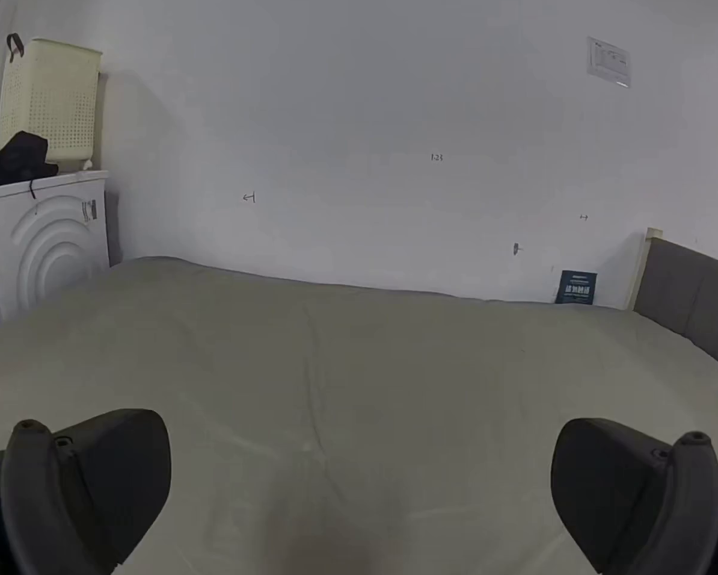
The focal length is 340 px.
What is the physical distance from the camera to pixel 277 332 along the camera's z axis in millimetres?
784

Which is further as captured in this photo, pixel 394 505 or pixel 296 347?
pixel 296 347

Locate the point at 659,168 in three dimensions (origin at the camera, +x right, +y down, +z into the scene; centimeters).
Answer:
(125.1, -46.3, 99.1)

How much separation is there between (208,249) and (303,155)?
20.14 inches

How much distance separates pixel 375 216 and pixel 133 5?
54.53 inches

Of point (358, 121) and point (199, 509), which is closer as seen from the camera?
point (199, 509)

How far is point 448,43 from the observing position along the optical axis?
0.919m

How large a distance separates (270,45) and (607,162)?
1314 millimetres

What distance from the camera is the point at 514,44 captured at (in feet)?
2.954

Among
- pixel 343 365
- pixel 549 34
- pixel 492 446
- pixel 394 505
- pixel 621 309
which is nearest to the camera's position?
pixel 394 505

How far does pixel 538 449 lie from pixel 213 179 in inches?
48.88

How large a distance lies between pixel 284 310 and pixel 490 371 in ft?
1.778

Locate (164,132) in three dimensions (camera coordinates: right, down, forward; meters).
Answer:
(-0.749, -0.574, 1.076)

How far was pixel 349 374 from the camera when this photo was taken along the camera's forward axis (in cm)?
65.9

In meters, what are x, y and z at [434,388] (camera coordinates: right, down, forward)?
(0.145, 0.198, 0.636)

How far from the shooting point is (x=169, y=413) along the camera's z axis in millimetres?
475

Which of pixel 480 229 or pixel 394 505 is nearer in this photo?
pixel 394 505

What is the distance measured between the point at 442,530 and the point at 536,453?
0.219 meters

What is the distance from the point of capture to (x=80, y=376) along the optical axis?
1.608 feet

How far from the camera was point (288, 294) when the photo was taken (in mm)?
1012

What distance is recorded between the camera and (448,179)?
1.086 meters

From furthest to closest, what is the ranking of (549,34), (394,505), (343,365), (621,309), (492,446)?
(621,309)
(549,34)
(343,365)
(492,446)
(394,505)

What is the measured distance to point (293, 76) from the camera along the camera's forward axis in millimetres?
988
